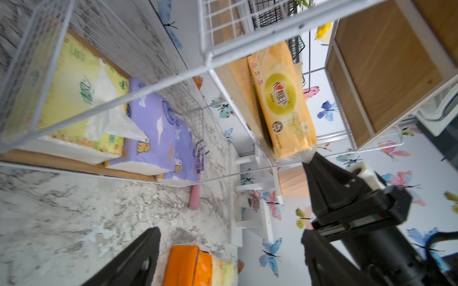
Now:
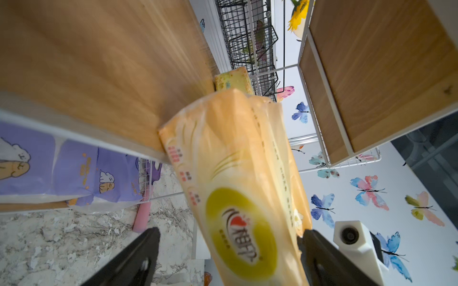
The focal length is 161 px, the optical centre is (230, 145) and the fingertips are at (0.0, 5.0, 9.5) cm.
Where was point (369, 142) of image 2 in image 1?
[386, 122]
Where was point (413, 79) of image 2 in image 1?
[411, 75]
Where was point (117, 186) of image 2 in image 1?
[184, 168]
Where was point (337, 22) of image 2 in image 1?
[358, 36]
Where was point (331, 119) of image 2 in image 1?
[356, 110]
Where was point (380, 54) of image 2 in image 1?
[390, 59]
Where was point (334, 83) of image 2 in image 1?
[357, 81]
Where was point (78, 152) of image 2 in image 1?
[167, 141]
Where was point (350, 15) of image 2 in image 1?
[368, 32]
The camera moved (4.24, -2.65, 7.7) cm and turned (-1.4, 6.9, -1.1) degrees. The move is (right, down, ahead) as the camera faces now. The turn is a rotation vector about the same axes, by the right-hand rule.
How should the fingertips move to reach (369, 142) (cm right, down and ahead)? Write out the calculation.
Match in image 1: (386, 122)
Lens distortion: small, but non-square pixels can throw off triangulation
Depth by eye: about 16.1 cm
Right of the camera = (x - centre x) * depth / focal length = (369 - 230) * 16.1 / 161 = 13.9 cm
Down from the camera = (y - centre y) * depth / focal length = (142 - 145) * 16.1 / 161 = -0.3 cm
From the fingertips = (right, down, depth) - fingertips = (13.9, -0.3, 16.1) - (0.0, 5.0, 9.5) = (13.9, -5.3, 6.6) cm
Is that point where the fingertips would close? no
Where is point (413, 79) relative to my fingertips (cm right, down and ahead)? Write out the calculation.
Match in image 1: (411, 75)
Lens distortion: small
Corrected for the turn = (411, 75) rotated by (1.4, -6.9, 1.1) degrees = (375, 82)
Disparity in x = 375 - 413 = -38 px
Pixels from centre = 375 - 230 = 145 px
Depth = (focal length * move right - pixels from centre * move ahead) / disparity = (161 * 4.24 - 145 * 7.7) / (-38) = (682.64 - 1116.5) / (-38) = -433.86 / (-38) = 11.4 cm
Right of the camera: about 13.0 cm
Down from the camera: about -4.5 cm
From the fingertips = (right, down, depth) - fingertips = (13.0, -4.5, 11.4) - (0.0, 5.0, 9.5) = (13.0, -9.5, 1.9) cm
Is that point where the fingertips would close? no
